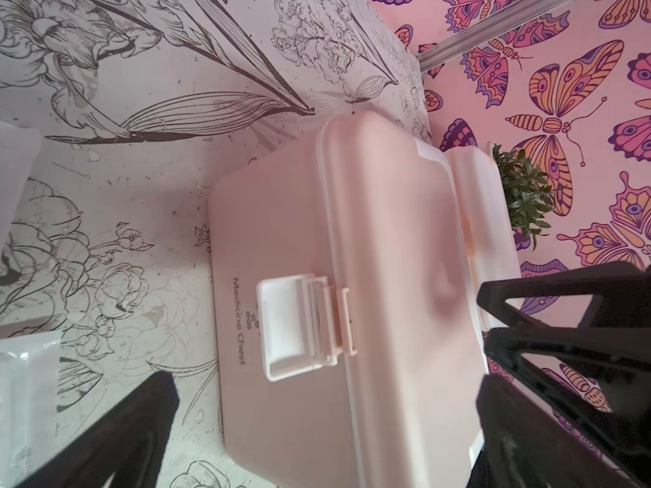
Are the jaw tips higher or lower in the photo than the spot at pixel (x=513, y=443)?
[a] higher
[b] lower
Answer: [a]
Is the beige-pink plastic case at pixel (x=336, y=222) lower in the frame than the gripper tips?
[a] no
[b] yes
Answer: [a]
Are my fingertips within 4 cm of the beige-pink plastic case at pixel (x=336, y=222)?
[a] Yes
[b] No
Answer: [b]
